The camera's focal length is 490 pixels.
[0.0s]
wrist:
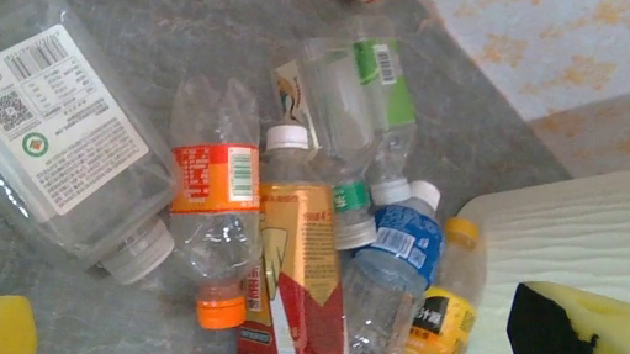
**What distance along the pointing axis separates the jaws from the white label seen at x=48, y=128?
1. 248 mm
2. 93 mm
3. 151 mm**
3

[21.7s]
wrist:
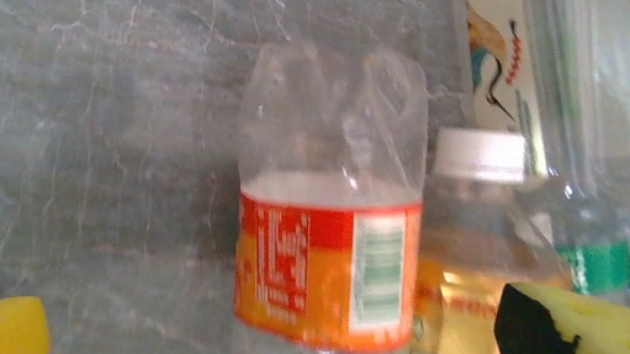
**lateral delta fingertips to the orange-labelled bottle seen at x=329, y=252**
right: 16 mm

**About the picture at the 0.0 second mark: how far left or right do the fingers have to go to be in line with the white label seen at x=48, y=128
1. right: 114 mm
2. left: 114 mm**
2

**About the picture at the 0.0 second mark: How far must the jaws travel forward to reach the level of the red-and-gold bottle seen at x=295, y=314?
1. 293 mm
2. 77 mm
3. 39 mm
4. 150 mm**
4

